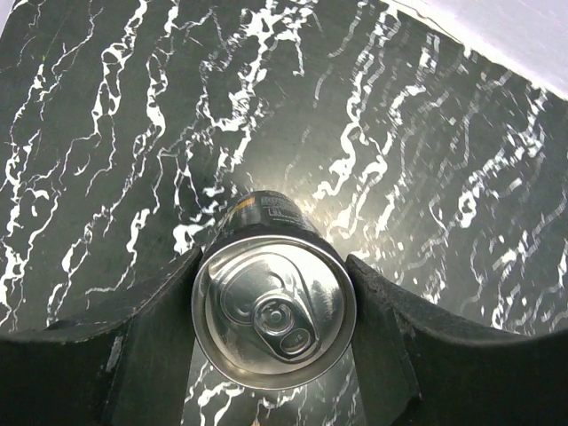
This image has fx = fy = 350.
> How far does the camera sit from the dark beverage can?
roughly 111 mm
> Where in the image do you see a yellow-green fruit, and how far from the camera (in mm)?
no yellow-green fruit in this image
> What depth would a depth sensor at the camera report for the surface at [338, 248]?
roughly 418 mm
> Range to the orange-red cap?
not in frame
